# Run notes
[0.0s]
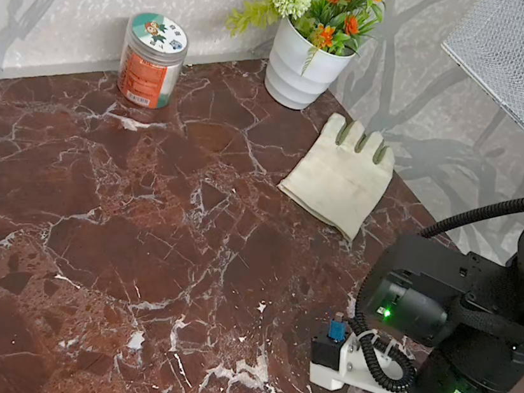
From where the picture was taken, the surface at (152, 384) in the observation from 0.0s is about 38.9 cm away.
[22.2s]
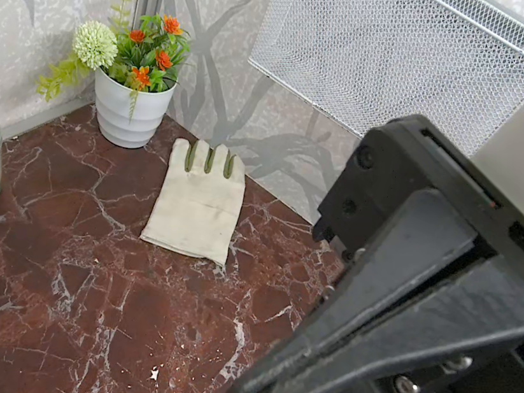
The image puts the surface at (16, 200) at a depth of 55.4 cm.
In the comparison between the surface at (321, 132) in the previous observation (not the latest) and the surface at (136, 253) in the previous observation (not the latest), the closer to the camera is the surface at (136, 253) in the previous observation (not the latest).
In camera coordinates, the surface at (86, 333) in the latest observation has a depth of 47.0 cm.
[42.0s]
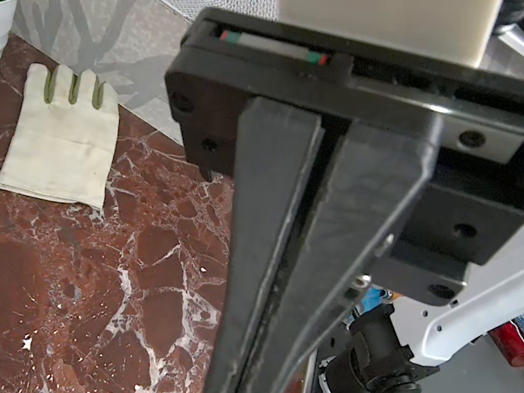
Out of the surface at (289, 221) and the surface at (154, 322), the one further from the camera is the surface at (154, 322).
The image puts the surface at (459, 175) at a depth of 12.4 cm.
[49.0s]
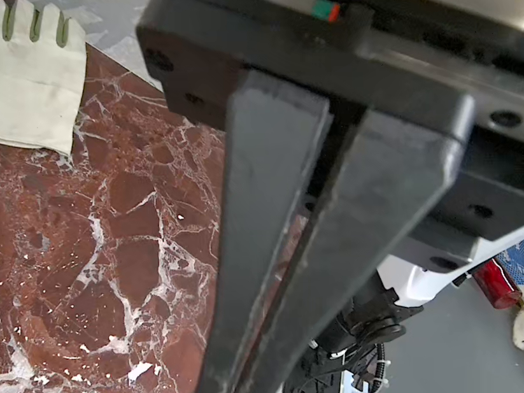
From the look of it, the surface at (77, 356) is 38.3 cm from the camera.
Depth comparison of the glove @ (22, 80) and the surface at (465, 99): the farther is the glove @ (22, 80).
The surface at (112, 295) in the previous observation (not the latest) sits 47.9 cm from the camera.
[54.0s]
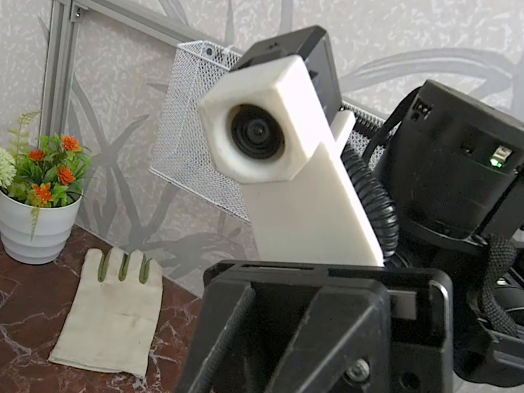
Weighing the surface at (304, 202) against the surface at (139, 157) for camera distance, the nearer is the surface at (304, 202).
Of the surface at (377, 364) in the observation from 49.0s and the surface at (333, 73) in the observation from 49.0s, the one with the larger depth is the surface at (377, 364) in the observation from 49.0s.
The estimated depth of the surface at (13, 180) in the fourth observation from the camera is 45.4 cm.
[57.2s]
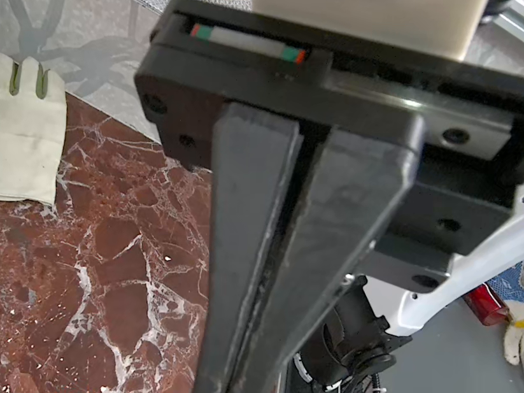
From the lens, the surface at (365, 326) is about 44.4 cm away.
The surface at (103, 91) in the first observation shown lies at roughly 60.0 cm from the camera.
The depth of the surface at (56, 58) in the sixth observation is 69.4 cm.
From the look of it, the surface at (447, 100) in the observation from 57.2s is 11.0 cm from the camera.
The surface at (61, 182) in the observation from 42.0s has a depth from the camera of 53.3 cm.
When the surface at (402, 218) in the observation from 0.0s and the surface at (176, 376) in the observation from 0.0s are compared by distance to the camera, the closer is the surface at (176, 376) in the observation from 0.0s.
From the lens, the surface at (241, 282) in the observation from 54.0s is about 16.8 cm away.
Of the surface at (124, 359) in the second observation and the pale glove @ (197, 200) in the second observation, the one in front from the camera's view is the surface at (124, 359) in the second observation.
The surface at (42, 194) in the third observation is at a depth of 50.8 cm.
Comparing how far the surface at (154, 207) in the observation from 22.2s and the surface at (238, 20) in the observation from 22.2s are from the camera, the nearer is the surface at (154, 207) in the observation from 22.2s.
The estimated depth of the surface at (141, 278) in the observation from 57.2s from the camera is 50.7 cm.
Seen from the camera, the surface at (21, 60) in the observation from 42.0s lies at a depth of 64.5 cm.
